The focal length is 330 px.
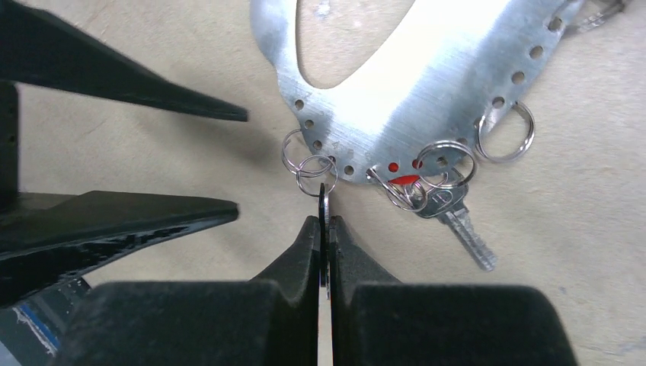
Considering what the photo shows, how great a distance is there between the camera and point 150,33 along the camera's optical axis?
16.2 centimetres

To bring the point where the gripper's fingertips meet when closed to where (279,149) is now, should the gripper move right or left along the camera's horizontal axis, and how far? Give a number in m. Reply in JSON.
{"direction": "left", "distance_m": 0.022}

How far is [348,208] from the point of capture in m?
0.154

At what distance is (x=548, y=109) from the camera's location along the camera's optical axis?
121 millimetres

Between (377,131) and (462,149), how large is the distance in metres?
0.035

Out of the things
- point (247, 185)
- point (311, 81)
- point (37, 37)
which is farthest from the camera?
point (247, 185)

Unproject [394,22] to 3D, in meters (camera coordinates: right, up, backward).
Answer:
(0.026, 0.065, -0.130)

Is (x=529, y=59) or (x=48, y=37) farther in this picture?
(x=529, y=59)

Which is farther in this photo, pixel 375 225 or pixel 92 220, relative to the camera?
pixel 375 225

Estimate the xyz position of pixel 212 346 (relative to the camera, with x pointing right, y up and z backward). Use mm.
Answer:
(-11, -15, -31)

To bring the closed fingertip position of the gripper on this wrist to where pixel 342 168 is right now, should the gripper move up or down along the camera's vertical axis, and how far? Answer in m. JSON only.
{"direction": "up", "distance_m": 0.024}

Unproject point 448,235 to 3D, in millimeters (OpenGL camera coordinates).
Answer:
(52, -20, -143)

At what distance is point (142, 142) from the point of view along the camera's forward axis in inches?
7.07

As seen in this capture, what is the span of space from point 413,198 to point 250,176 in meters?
0.079

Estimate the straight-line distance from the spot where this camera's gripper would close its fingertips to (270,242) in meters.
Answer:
0.038

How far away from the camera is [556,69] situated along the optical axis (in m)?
0.118

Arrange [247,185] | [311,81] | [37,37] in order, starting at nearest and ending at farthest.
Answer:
[37,37] → [311,81] → [247,185]

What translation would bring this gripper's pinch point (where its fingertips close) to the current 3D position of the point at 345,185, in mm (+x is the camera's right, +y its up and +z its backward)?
(9, 17, -2)

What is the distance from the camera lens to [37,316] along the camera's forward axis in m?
0.236

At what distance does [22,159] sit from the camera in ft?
0.694

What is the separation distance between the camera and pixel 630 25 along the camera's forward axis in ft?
0.358

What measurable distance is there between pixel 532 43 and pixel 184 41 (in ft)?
0.489

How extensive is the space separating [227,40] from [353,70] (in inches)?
2.41

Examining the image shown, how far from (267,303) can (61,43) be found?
0.268 ft

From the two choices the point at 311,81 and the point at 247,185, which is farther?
the point at 247,185

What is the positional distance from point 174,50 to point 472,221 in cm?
16.0

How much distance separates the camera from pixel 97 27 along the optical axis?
0.559 ft
